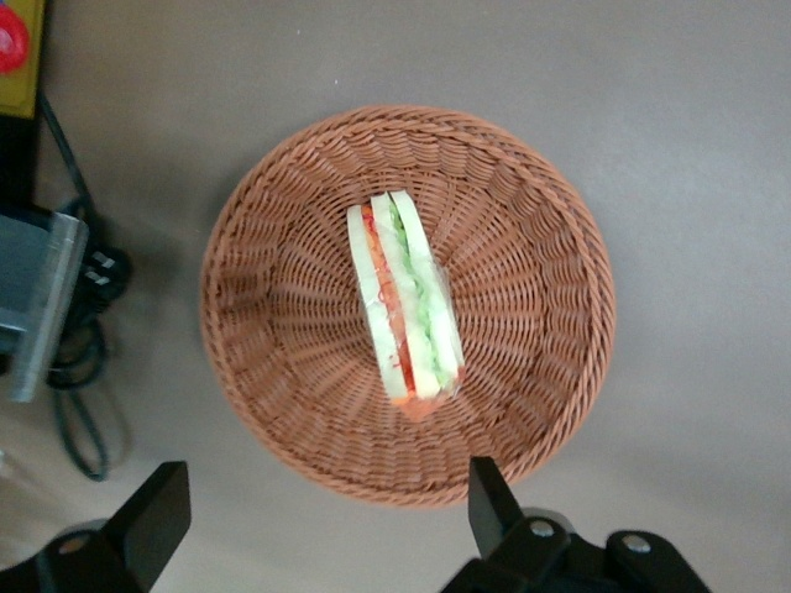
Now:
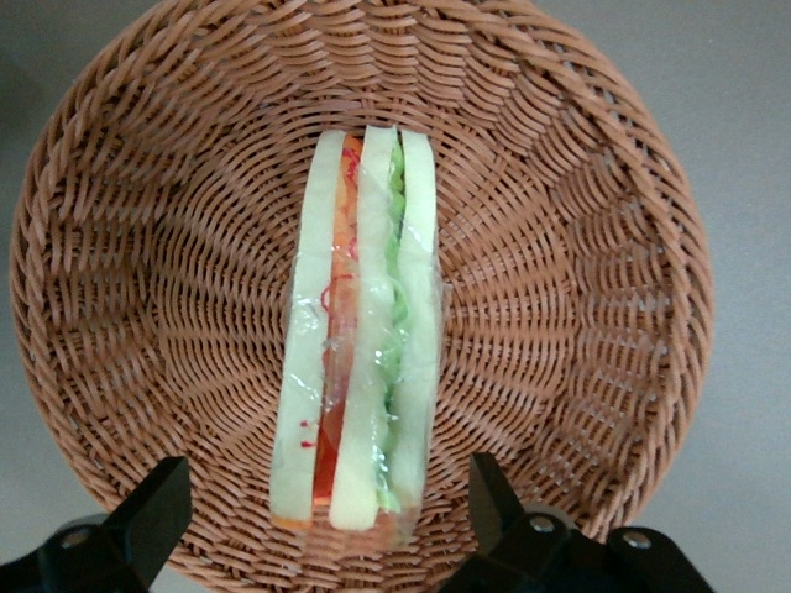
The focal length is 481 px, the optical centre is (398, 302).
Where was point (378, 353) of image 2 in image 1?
[415, 314]
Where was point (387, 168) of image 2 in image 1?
[390, 216]
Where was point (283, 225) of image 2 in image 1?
[340, 268]
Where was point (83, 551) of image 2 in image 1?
on the gripper
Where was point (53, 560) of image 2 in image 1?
on the gripper
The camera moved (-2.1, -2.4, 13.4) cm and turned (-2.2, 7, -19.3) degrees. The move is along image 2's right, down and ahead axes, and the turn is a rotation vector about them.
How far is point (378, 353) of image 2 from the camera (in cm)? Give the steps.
In image 1: (415, 314)
Lens distortion: small
Corrected for the turn = (415, 314) rotated by (2.2, -7, 19.3) degrees = (355, 291)
Parallax in y = 291 - 353 = -62 px
Pixels from centre = 291 - 302 = -11 px
Depth = (focal length × move down - pixels from centre × move ahead) / parallax = (481 × (-2.4) - (-11) × 13.4) / (-62) = (-1154.4 - (-147.4)) / (-62) = -1007 / (-62) = 16.2 cm
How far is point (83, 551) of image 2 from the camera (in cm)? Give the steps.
In image 1: it moves with the camera, so can't triangulate
Depth ≈ 10.0 cm
